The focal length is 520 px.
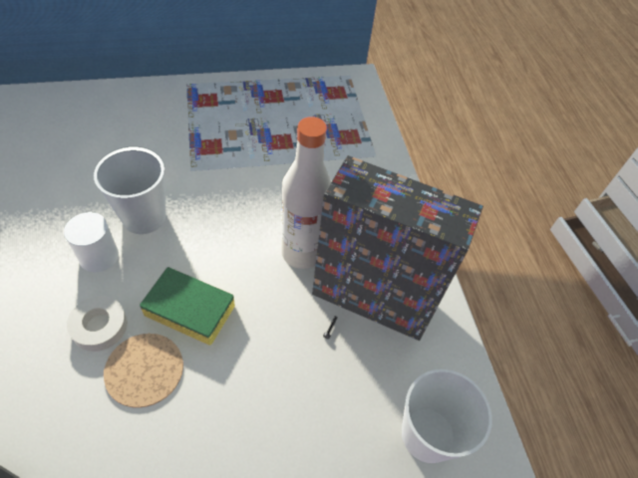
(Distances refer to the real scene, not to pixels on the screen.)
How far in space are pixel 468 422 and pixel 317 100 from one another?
593mm

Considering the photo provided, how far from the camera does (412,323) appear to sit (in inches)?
25.22

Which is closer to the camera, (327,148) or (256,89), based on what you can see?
(327,148)

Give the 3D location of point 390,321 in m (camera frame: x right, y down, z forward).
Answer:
(0.090, 0.104, 0.659)

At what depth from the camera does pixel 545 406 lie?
145.3 centimetres

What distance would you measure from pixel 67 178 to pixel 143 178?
0.139 meters

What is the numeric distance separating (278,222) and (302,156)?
0.209 metres

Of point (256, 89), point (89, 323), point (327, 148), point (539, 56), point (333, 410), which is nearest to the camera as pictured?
point (333, 410)

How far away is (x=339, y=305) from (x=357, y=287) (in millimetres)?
62

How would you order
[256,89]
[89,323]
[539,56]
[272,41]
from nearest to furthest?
[89,323] → [256,89] → [272,41] → [539,56]

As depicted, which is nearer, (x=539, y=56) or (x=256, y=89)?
(x=256, y=89)

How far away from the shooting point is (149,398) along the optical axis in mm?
597

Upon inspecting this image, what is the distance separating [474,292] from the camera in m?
1.654

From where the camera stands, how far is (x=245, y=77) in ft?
3.108

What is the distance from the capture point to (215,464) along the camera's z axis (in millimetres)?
565

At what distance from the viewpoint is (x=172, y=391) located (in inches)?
23.91

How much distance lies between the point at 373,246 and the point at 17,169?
56.9 centimetres

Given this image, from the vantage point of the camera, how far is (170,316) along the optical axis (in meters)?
0.632

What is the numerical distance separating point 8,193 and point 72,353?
0.938 ft

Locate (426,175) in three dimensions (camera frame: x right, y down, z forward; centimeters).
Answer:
(39.6, -23.4, 193.4)

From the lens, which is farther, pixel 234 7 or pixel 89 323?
pixel 234 7

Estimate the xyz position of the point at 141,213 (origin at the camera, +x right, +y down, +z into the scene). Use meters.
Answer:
(-0.233, -0.033, 0.686)

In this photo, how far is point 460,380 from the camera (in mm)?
557
